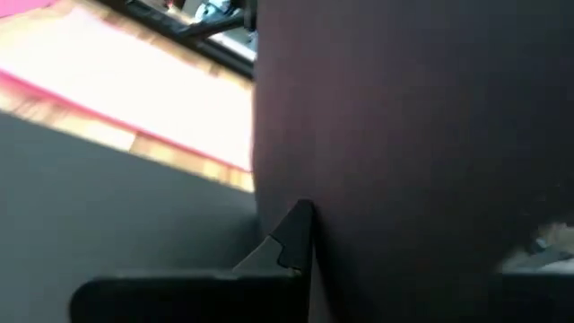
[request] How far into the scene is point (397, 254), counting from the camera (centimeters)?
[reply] Around 6.6 cm
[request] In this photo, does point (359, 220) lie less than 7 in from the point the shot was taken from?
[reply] Yes
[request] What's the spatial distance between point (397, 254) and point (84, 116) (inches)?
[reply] Around 14.3 in
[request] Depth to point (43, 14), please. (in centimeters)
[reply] Around 39.7 cm
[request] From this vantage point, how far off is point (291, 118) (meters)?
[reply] Around 0.120 m
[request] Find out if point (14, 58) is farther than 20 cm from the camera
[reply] Yes
